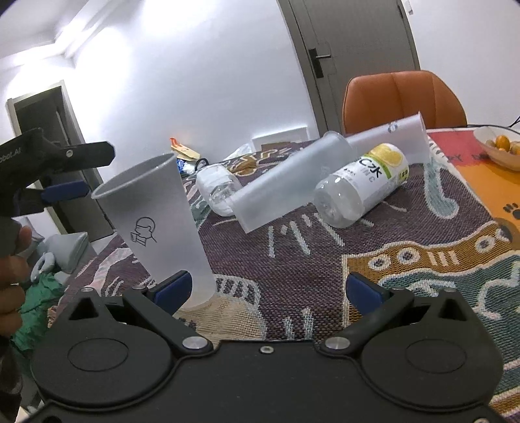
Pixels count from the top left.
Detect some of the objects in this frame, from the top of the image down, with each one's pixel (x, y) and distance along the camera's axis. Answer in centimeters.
1. grey door: [336, 42], 132.7 cm
2. brown leather chair: [370, 101], 71.8 cm
3. translucent plastic cup: [409, 134], 30.1 cm
4. clear plastic bottle: [215, 183], 36.9 cm
5. translucent plastic cup: [290, 185], 32.2 cm
6. clear plastic bottle: [341, 199], 25.6 cm
7. translucent plastic cup: [147, 204], 17.0 cm
8. grey cushion: [67, 249], 122.5 cm

